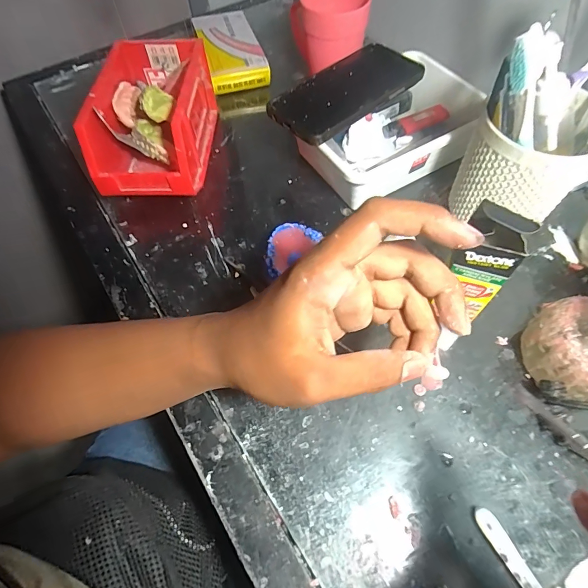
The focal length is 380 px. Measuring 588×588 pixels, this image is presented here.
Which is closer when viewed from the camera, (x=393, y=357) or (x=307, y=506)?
(x=393, y=357)

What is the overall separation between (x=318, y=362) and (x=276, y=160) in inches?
12.21

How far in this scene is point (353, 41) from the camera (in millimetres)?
443

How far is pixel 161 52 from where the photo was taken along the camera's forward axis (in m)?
0.420

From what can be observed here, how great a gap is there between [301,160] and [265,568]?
0.387m

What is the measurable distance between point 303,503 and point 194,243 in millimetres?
256

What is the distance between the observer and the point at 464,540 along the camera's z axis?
254 mm

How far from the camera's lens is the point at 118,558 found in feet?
0.927

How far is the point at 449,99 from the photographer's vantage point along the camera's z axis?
0.416 m

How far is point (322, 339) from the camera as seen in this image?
0.663ft

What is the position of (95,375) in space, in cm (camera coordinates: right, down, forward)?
(-13.6, 5.6, 25.9)

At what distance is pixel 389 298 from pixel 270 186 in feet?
0.813

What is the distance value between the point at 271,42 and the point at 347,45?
16.2 cm

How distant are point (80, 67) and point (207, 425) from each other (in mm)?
552

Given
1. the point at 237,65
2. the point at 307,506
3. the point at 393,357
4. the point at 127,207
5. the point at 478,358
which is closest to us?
the point at 393,357

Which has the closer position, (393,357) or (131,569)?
(393,357)

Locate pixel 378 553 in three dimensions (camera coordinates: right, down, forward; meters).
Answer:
(0.056, 0.172, 0.249)

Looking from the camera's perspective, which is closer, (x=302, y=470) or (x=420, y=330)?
(x=420, y=330)

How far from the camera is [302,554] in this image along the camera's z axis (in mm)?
254

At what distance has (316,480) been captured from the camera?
274 millimetres

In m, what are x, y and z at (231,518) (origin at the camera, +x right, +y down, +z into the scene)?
(-0.044, 0.158, 0.265)

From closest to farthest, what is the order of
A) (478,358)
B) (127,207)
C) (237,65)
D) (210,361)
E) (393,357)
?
(393,357) < (210,361) < (478,358) < (127,207) < (237,65)

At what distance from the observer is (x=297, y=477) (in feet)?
0.902
